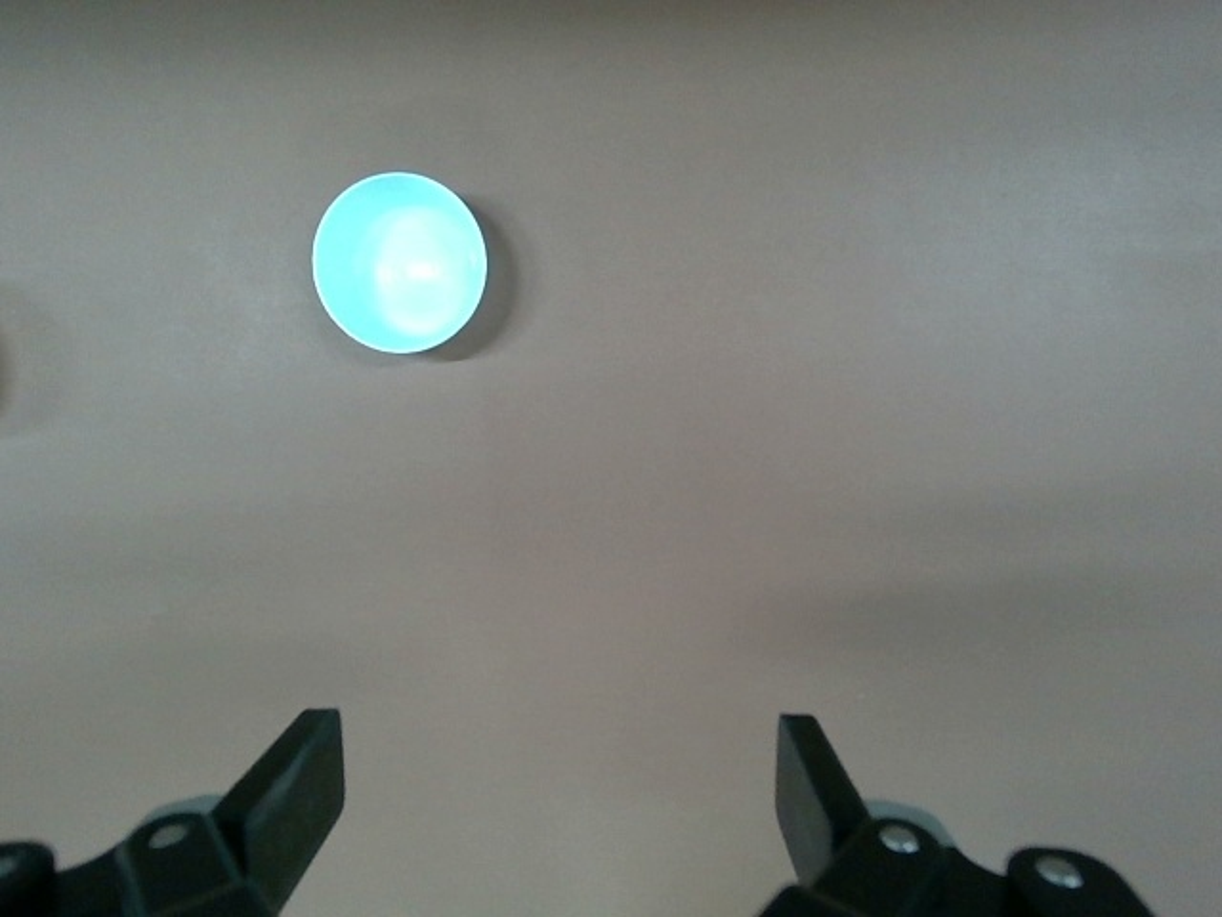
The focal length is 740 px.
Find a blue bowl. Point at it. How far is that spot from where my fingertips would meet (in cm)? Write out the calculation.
Where the fingertips would meet: pixel (567, 730), depth ≈ 16.4 cm
Blue bowl: pixel (401, 253), depth ≈ 53.5 cm
Ahead = object depth - fingertip depth = 53.5 - 16.4 = 37.1 cm
Right of the fingertips ≈ -14.4 cm
Down from the fingertips ≈ -21.1 cm
Total distance = √(ahead² + right² + down²) = √(37.1² + (-14.4)² + (-21.1)²) = 45.0 cm
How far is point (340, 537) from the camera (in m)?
0.57
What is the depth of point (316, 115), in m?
0.53
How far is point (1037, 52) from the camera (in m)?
0.51
